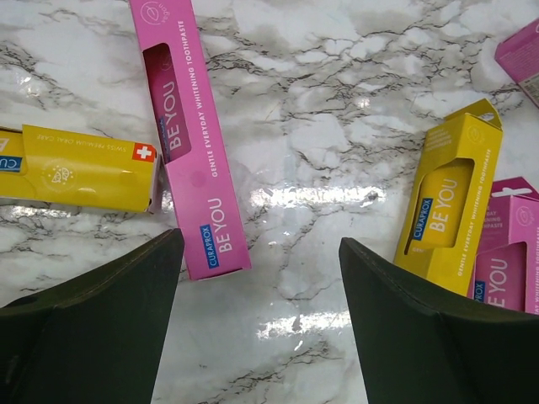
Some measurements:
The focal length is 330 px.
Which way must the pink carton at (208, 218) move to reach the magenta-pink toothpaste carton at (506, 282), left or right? right
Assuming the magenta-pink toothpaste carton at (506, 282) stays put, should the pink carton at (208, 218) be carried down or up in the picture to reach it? down
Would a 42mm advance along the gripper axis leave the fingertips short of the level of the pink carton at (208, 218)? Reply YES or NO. NO
